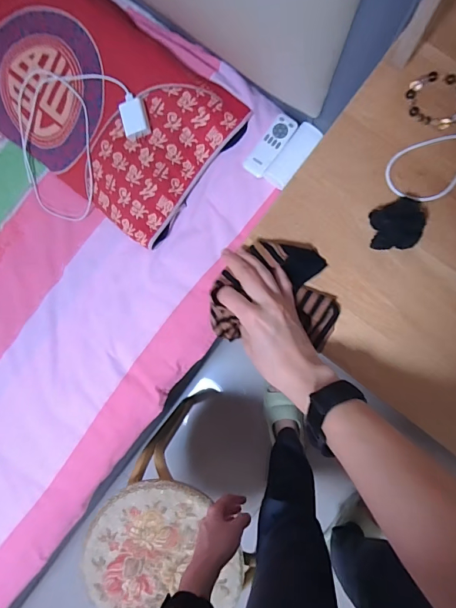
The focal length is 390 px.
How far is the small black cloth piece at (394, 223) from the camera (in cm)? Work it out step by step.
Edge pixels: (368, 218), (427, 218)
True size across the line of sight: about 6.4 cm
Apparent size = 427 - 368 = 59 px
Depth = focal length * true size / apparent size = 390 * 6.4 / 59 = 42.3 cm
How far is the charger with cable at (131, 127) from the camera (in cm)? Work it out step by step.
Edge pixels: (79, 74), (79, 222)
True size across the line of sight: about 29.7 cm
Apparent size = 222 - 74 = 148 px
Depth = focal length * true size / apparent size = 390 * 29.7 / 148 = 78.3 cm
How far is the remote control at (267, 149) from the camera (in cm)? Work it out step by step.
Edge pixels: (290, 117), (250, 173)
True size across the line of sight: about 13.4 cm
Apparent size = sqrt((290 - 250)^2 + (173 - 117)^2) = 69 px
Depth = focal length * true size / apparent size = 390 * 13.4 / 69 = 75.7 cm
